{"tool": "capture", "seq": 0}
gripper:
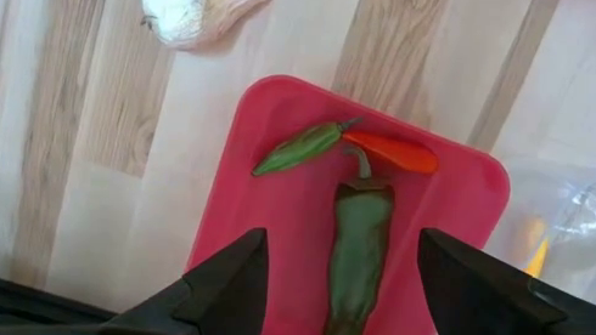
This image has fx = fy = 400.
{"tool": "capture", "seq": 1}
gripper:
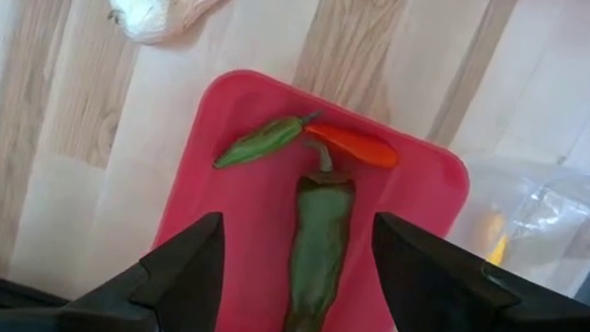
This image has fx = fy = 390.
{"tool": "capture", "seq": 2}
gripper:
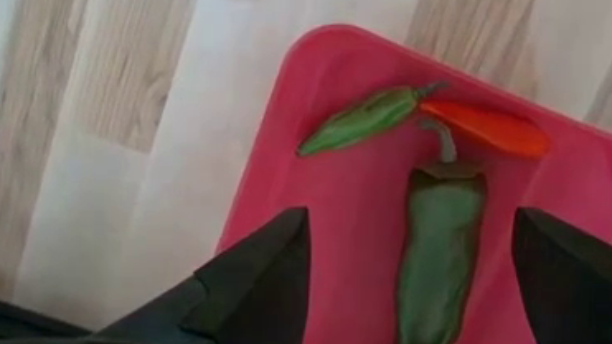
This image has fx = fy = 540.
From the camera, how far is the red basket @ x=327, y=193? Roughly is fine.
~25cm
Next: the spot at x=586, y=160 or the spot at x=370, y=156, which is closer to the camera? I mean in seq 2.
the spot at x=586, y=160
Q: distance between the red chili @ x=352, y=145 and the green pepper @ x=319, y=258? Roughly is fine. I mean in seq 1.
~7cm
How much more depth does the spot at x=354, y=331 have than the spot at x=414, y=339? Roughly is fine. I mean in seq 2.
~4cm
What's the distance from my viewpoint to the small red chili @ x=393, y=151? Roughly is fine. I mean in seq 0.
~22cm
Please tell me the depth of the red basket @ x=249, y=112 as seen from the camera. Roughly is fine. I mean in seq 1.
~23cm
